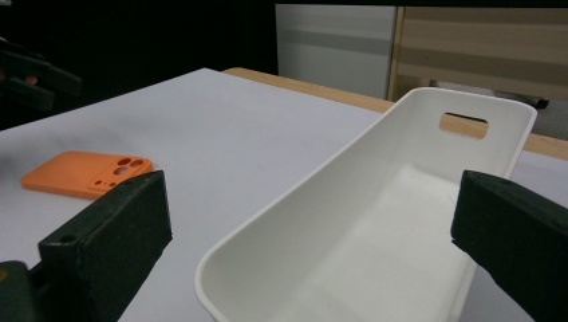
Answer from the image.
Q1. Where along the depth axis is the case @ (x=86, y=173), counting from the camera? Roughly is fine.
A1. 35 centimeters

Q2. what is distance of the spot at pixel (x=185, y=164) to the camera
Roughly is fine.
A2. 38 centimeters

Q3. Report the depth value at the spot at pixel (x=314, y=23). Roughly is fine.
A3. 161 centimeters

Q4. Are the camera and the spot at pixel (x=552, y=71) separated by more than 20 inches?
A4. Yes

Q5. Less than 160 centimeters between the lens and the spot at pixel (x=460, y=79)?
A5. Yes

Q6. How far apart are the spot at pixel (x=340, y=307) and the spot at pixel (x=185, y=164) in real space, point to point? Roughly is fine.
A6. 26 centimeters

